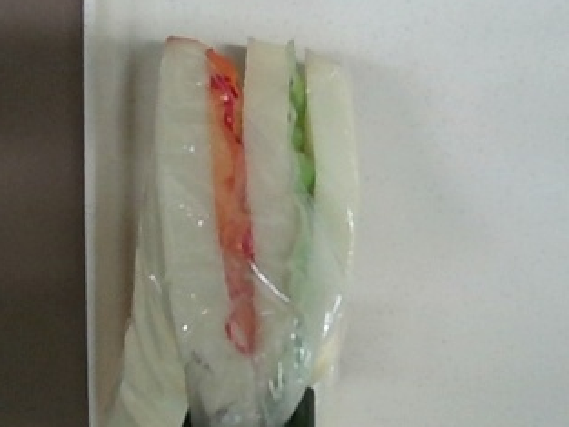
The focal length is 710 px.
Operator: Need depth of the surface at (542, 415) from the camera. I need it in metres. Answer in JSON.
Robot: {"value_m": 0.255}
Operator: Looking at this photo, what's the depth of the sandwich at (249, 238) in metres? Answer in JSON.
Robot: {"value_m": 0.163}
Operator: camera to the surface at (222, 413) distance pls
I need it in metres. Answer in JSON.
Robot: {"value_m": 0.141}
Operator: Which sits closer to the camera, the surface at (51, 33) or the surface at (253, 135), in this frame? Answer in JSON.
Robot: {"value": "surface at (253, 135)"}
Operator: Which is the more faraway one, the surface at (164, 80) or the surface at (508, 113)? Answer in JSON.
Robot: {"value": "surface at (508, 113)"}
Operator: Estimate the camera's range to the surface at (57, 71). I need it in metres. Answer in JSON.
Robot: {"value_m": 0.212}
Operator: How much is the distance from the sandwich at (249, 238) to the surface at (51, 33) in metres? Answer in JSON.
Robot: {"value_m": 0.095}
